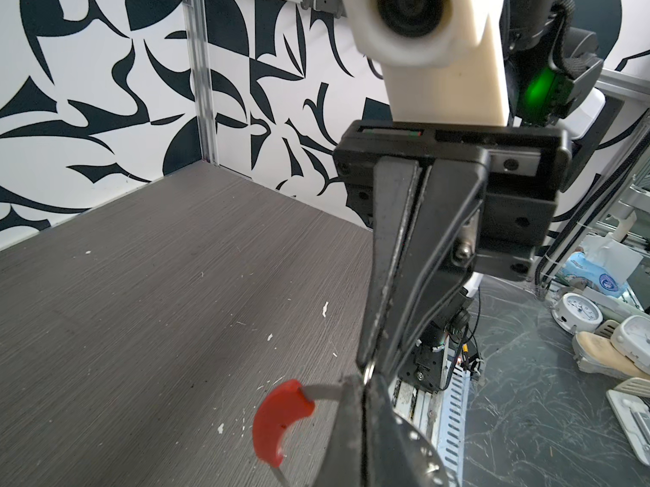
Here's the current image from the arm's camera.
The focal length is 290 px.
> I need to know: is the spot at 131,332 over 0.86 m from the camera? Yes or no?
no
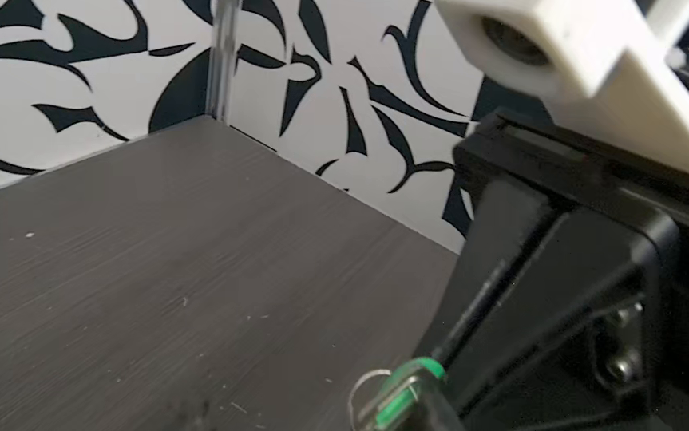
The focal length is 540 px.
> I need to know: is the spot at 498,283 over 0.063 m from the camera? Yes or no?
yes
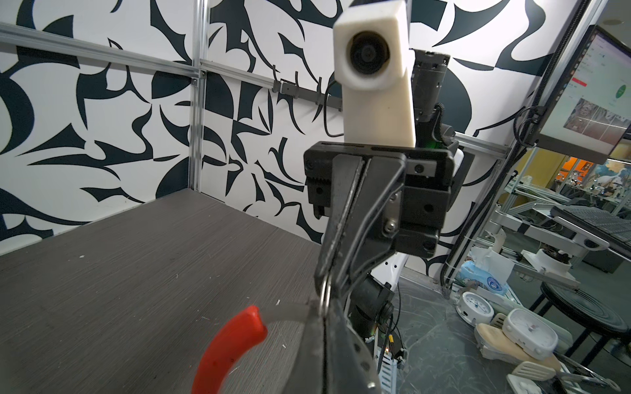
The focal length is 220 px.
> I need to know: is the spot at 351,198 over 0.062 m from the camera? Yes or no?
yes
